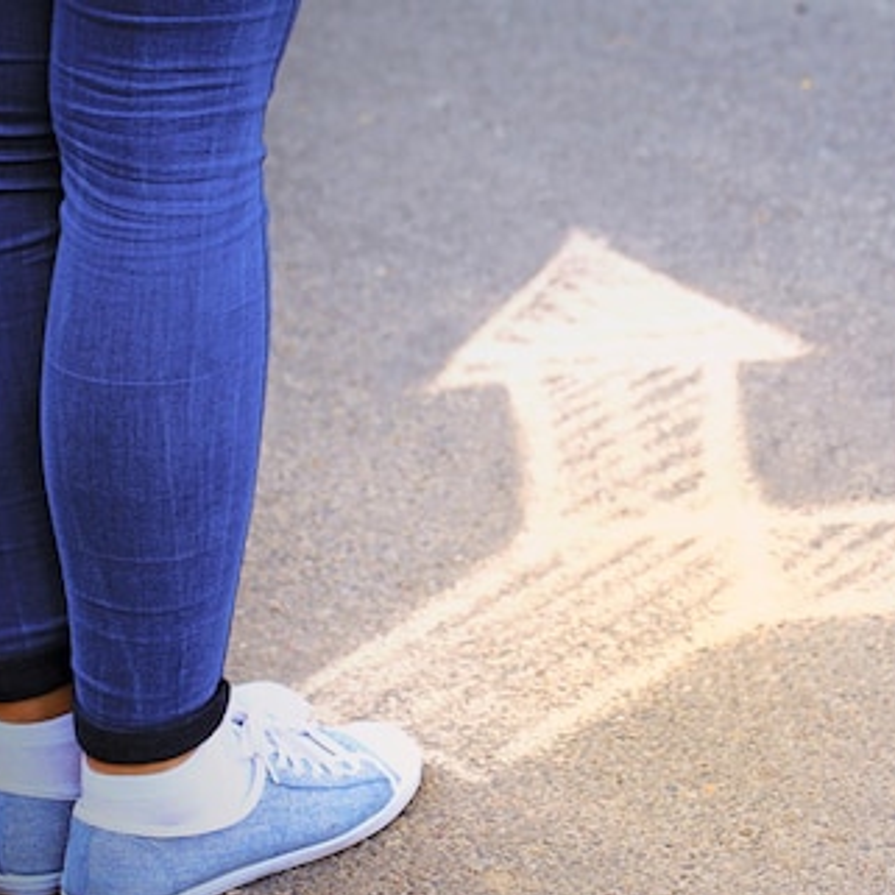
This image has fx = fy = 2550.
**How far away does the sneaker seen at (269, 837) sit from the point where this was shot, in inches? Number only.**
63.1

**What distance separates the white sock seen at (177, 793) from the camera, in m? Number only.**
1.549

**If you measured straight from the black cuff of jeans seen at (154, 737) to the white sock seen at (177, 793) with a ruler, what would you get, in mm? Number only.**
54

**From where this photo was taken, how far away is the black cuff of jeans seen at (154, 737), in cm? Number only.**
151.0

